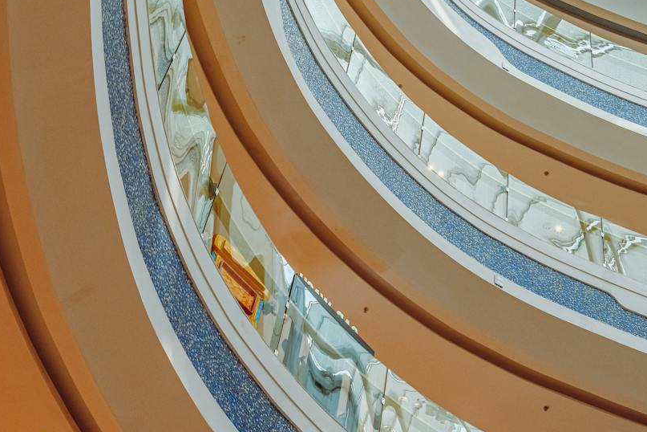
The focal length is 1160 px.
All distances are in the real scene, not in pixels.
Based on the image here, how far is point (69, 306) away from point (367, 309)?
4.69m

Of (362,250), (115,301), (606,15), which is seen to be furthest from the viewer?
(606,15)

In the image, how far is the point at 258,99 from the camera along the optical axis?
794cm

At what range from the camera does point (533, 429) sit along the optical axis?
1027cm

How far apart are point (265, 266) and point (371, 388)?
1.32 metres

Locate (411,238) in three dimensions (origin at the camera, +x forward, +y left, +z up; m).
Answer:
(9.15, -0.70, -0.17)

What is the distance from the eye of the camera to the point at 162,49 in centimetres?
613

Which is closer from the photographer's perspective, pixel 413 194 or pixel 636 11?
pixel 413 194

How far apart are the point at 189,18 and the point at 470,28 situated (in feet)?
15.5

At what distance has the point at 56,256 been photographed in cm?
491

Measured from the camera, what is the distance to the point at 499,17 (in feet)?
40.4

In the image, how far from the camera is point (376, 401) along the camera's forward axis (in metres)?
8.36

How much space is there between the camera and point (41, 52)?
14.6 feet

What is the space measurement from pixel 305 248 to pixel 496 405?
2434 mm

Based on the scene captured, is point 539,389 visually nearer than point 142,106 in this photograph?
No

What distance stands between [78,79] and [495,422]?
22.2 ft

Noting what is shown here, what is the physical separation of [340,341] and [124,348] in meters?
3.16

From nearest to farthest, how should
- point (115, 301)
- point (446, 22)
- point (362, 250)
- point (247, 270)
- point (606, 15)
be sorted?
point (115, 301), point (247, 270), point (362, 250), point (446, 22), point (606, 15)

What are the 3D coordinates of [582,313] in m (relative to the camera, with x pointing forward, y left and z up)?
(10.15, -2.27, -0.85)

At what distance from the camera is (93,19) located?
453 centimetres

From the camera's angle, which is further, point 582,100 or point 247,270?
point 582,100

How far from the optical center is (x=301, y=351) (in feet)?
25.4

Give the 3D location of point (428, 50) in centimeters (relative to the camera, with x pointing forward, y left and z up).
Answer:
(1106, -102, 160)
